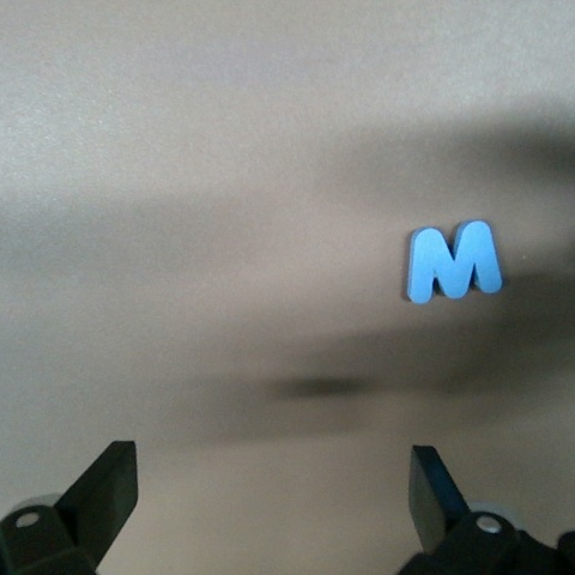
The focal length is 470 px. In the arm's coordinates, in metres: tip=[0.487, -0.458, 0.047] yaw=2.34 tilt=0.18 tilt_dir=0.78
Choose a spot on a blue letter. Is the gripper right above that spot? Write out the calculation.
Blue letter: at (473, 260)
Going straight down, the gripper lands at: (280, 396)
Error right in the image ≈ 0.082 m
Error up in the image ≈ 0.064 m
Image right, in the arm's axes = (cos(yaw), sin(yaw)) = (cos(2.34), sin(2.34)) = (-0.696, 0.718)
Image up, in the arm's axes = (-sin(yaw), cos(yaw)) = (-0.718, -0.696)
Move = error right * image right + error up * image up = 0.082 * (-0.696, 0.718) + 0.064 * (-0.718, -0.696) = (-0.103, 0.014) m
Goal = tip + move = (0.487, -0.458) + (-0.103, 0.014) = (0.384, -0.444) m
Length of the move = sqrt((-0.103)^2 + 0.014^2) = 0.104 m
Lined up (within 0.02 m)? 0.104 >= 0.02, so no
